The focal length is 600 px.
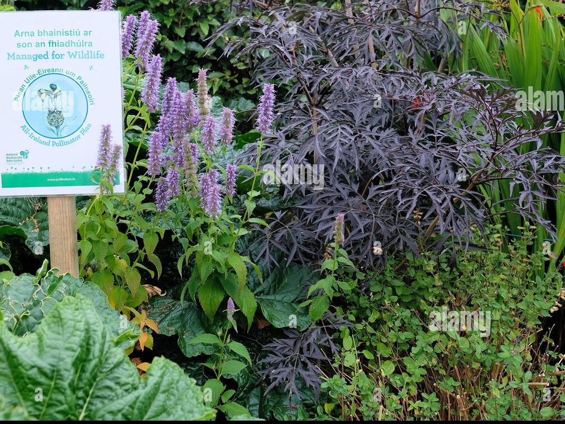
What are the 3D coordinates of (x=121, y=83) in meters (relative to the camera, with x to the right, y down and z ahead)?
(-0.56, -0.45, 2.11)

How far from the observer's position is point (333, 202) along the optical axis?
2350 mm

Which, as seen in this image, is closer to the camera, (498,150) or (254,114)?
(498,150)

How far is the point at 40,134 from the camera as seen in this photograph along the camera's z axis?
207 cm

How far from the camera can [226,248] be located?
2196 millimetres

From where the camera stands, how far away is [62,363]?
128 cm

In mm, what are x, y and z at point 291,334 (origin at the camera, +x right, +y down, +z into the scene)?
(36, 485, 2403)

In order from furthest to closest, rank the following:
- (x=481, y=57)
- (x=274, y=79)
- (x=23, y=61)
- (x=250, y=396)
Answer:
(x=274, y=79), (x=481, y=57), (x=250, y=396), (x=23, y=61)

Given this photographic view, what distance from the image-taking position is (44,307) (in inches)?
67.2

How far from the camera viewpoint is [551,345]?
294cm

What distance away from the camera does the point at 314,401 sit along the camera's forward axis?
2359 millimetres

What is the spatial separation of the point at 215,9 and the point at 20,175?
2.68 m

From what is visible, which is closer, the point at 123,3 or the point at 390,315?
the point at 390,315

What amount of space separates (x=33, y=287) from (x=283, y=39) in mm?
1350

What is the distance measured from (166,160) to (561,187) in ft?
4.87

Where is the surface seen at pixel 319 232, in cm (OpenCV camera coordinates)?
(15, 9, 247)

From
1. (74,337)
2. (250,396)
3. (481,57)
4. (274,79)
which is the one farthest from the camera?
(274,79)

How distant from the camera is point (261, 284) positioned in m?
2.60

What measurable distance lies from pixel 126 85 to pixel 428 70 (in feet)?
5.28

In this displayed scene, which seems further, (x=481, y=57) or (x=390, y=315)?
(x=481, y=57)

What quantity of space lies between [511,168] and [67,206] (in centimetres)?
155

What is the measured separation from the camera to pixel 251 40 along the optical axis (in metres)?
2.61

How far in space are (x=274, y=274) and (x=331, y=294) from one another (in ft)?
1.65
